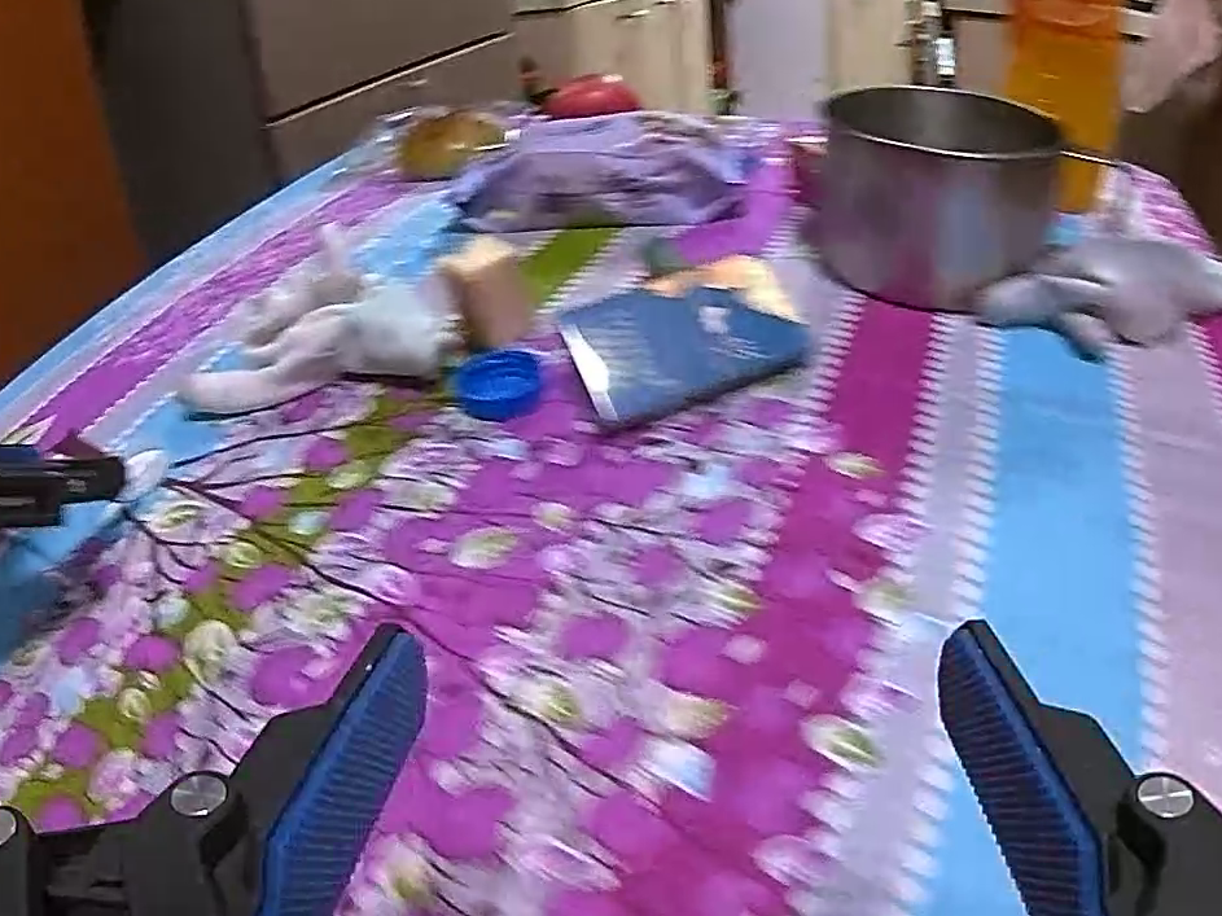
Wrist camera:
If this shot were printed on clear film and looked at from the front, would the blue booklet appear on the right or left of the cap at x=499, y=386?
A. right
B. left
A.

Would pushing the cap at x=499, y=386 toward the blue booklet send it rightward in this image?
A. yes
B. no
A.

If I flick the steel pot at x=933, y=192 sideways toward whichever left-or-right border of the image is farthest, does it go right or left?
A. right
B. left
B.

